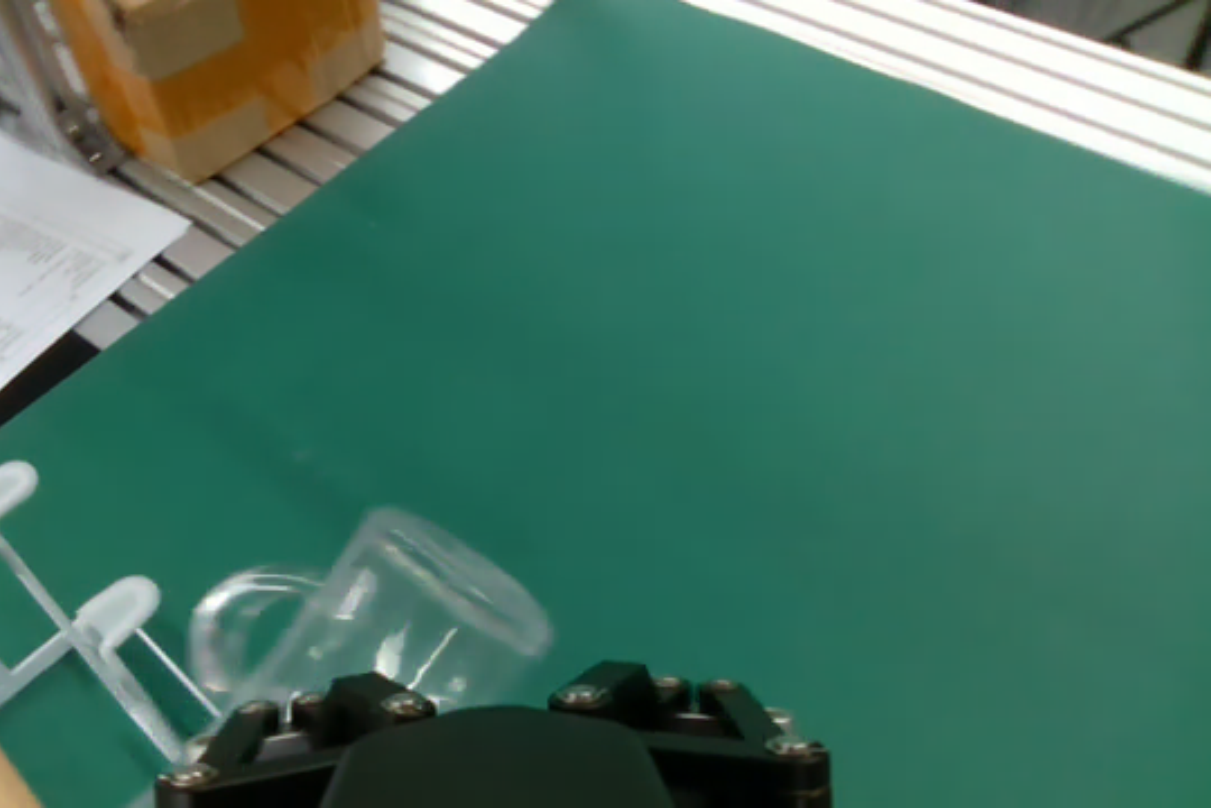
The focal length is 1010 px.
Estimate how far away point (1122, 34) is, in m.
1.985
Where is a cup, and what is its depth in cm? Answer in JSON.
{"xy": [416, 613], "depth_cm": 50.8}
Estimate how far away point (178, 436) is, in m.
0.589
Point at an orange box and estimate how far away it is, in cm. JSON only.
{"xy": [207, 70], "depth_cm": 67.4}
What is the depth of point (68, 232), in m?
0.699
